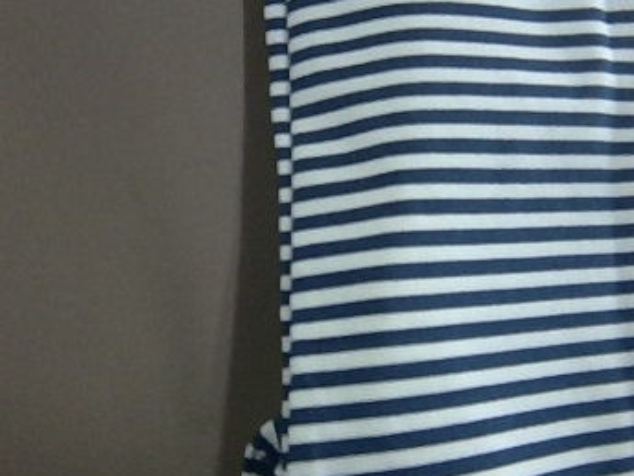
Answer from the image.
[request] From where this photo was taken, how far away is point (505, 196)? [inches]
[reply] That's 7.6 in.
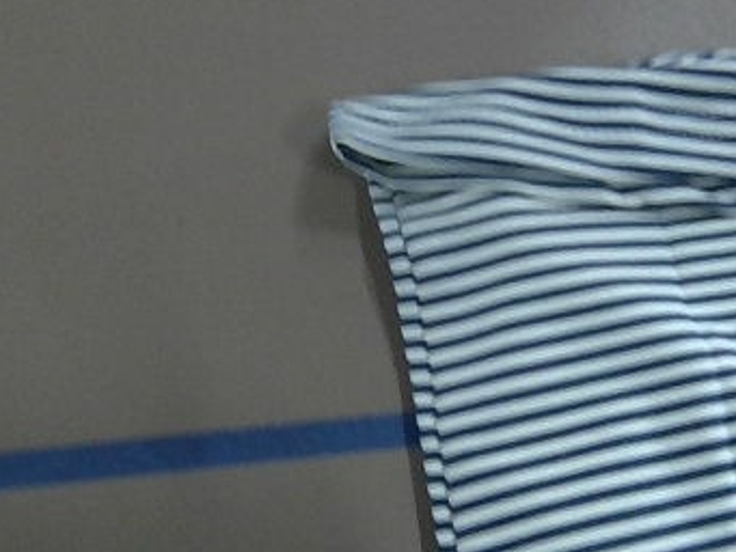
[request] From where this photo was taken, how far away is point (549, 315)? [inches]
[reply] That's 10.5 in.
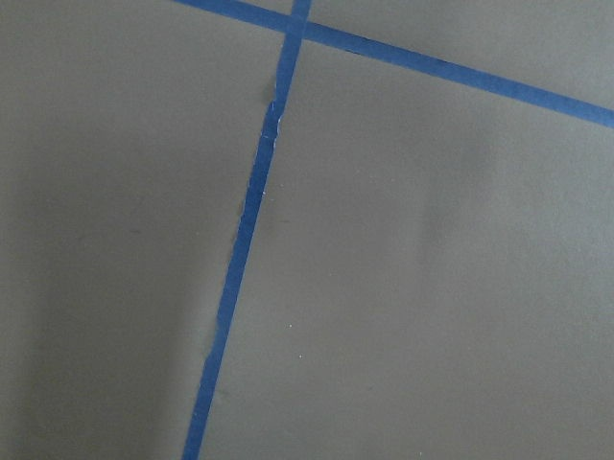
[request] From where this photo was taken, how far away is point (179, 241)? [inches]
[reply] That's 10.5 in.
